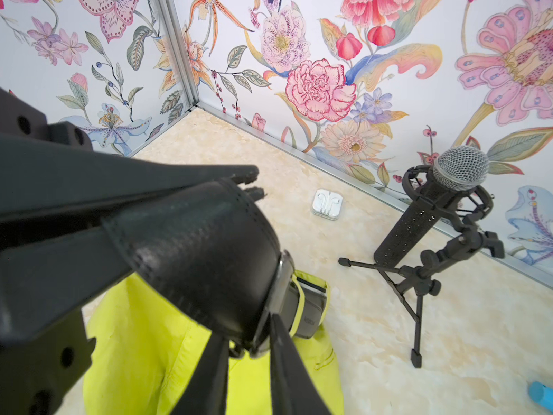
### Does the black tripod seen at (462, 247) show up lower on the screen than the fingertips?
No

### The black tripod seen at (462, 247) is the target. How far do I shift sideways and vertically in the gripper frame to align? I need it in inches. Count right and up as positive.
9.1, -2.7

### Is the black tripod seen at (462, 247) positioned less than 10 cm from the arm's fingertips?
No

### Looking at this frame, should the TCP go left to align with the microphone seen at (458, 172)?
No

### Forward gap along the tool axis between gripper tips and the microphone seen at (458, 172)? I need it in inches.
7.7

